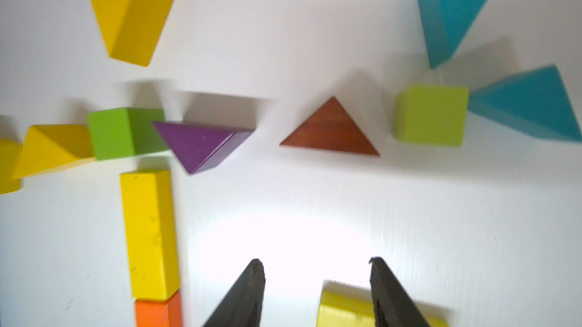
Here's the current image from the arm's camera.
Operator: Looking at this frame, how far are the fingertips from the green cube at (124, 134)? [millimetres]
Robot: about 149 mm
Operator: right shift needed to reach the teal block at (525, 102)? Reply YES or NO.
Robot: YES
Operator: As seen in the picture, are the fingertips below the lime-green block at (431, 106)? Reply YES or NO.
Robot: YES
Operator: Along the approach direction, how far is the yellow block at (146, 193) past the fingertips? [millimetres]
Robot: about 70 mm
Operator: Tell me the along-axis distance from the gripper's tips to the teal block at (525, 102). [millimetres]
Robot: about 60 mm
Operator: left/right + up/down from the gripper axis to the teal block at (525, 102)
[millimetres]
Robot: 116 mm right; 51 mm up
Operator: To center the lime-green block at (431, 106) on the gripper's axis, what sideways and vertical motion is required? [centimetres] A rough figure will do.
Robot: 6 cm right; 5 cm up
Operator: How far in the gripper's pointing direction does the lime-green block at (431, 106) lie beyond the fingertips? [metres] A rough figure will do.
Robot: about 0.06 m
